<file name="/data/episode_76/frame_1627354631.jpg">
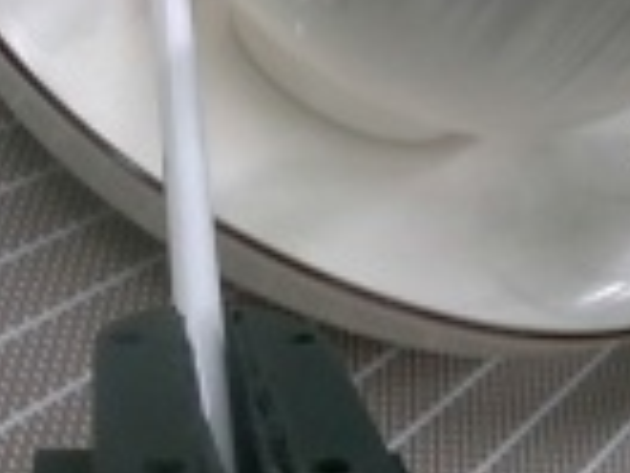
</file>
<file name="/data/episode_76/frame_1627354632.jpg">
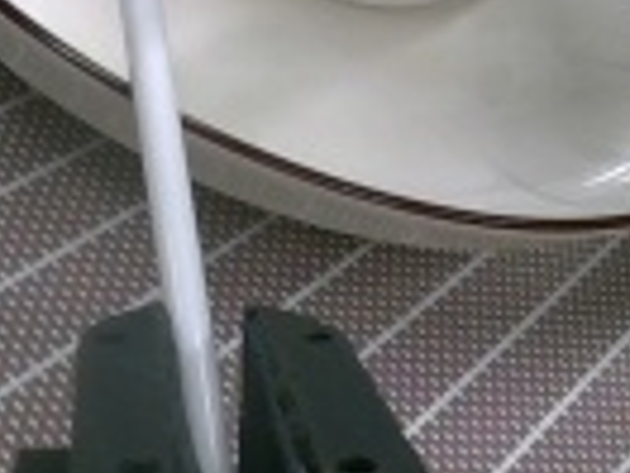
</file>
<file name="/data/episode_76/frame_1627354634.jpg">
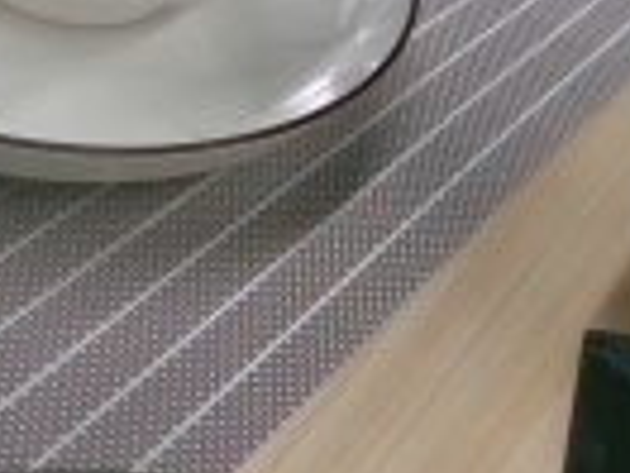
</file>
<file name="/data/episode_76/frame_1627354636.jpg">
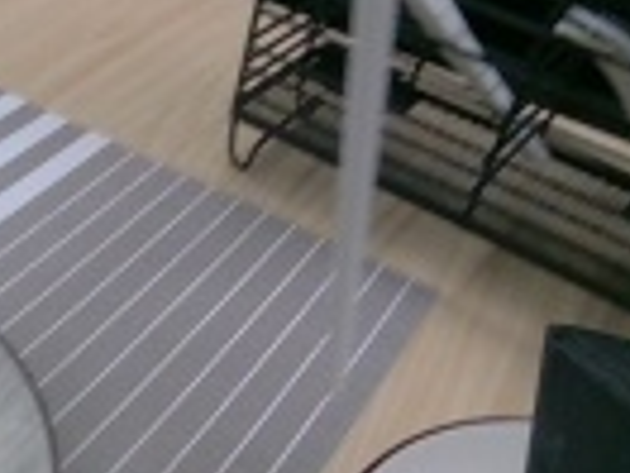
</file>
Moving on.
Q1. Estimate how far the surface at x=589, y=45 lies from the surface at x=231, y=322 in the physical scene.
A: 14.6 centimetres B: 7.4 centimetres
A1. A

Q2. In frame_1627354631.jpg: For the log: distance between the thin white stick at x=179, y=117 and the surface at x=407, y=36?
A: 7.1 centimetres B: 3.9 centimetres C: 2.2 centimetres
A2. B

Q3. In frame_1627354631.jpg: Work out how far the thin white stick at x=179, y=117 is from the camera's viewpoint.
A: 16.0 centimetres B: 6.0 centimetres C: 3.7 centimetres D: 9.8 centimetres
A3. A

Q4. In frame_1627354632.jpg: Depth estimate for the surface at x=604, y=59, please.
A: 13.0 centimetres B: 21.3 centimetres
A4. B

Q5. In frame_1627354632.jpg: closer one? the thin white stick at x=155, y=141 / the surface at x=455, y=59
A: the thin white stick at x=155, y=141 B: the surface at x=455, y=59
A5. A

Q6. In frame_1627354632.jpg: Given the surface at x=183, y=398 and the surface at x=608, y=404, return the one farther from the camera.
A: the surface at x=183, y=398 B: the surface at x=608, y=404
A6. B

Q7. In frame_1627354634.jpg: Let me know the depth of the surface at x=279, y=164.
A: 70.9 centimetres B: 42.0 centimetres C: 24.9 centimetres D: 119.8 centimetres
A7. C

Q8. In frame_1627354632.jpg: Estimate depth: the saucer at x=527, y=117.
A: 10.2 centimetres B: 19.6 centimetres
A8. B

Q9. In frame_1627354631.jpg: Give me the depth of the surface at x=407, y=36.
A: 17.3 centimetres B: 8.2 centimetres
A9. A

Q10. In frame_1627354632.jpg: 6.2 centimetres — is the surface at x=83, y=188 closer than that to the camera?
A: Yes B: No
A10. B

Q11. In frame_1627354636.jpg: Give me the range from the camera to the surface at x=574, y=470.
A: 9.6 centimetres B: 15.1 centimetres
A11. A

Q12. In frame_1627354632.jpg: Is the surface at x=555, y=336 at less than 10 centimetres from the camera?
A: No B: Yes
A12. A

